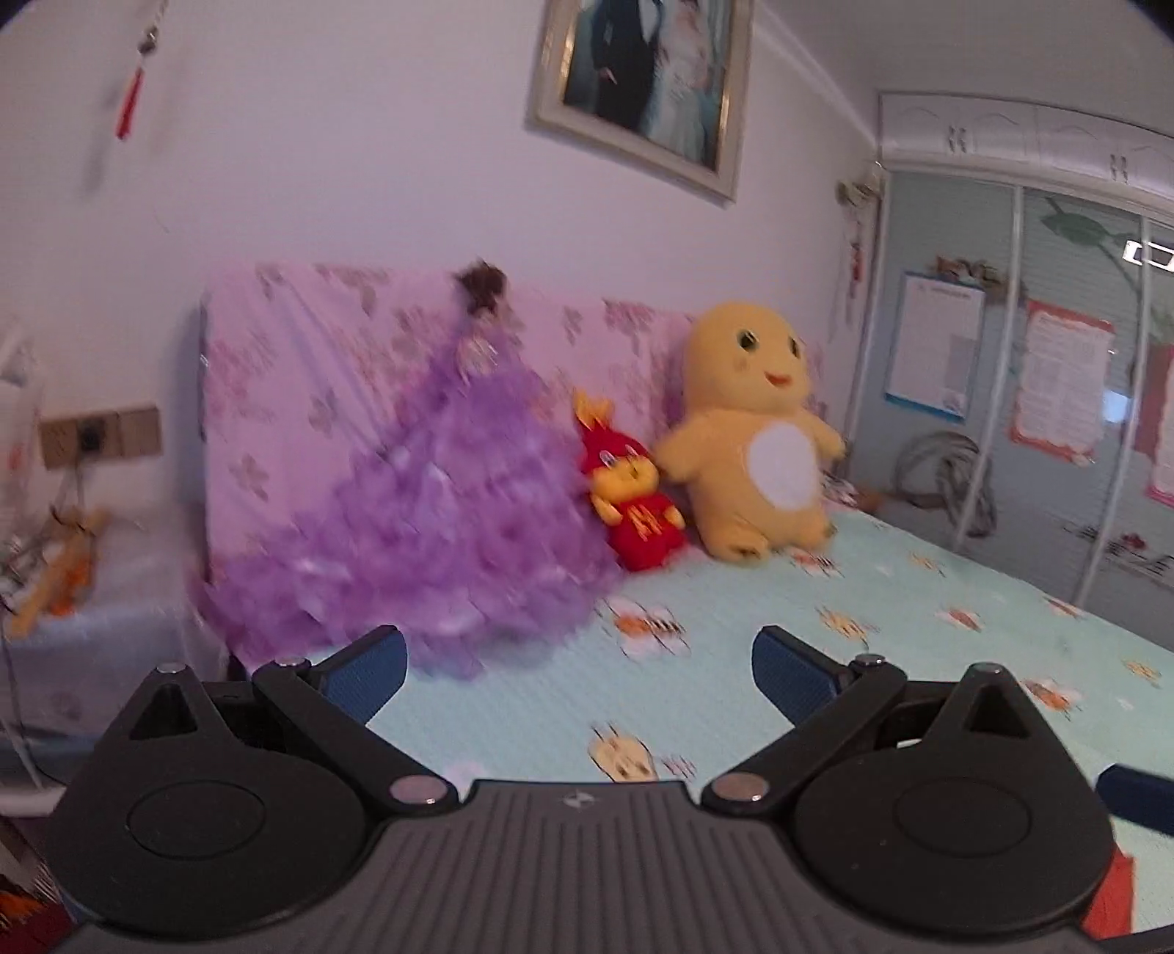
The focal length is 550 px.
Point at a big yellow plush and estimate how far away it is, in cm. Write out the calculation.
Location: (756, 448)
Edge pixels: (694, 325), (790, 545)
Size in the image = sqrt((790 - 694)**2 + (545 - 325)**2) = 240 px
True size ~ 55.5 cm
Distance from the camera = focal length * true size / size in the image = 550 * 55.5 / 240 = 127.2 cm
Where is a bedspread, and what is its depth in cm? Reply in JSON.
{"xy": [918, 624], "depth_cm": 93.9}
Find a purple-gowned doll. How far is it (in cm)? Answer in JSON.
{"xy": [441, 500], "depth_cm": 80.7}
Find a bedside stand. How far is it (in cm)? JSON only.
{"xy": [137, 599], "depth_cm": 50.4}
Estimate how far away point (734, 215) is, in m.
1.470
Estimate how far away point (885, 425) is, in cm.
220.6
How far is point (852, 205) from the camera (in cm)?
183.7
